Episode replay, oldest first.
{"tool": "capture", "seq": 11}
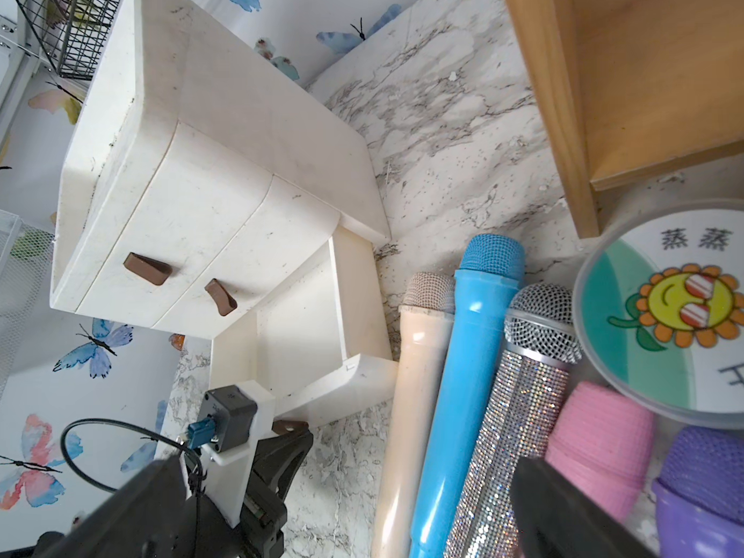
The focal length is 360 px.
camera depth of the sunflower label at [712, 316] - 14cm.
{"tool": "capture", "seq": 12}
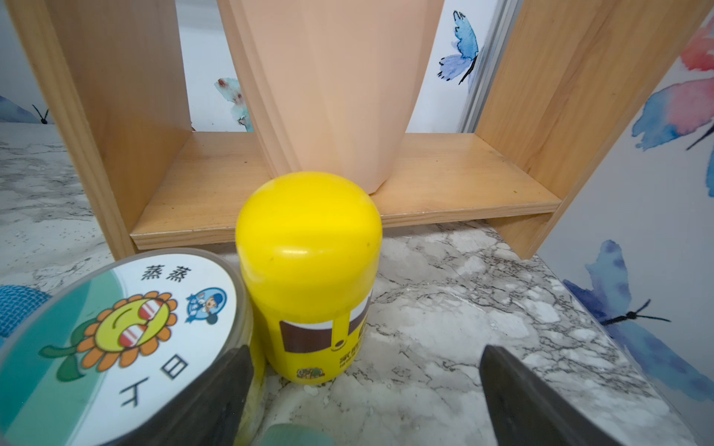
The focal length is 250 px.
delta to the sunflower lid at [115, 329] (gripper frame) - 10cm left, 1cm up, 1cm forward.
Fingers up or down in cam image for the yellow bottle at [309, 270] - Up.
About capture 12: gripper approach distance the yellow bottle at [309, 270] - 2cm.
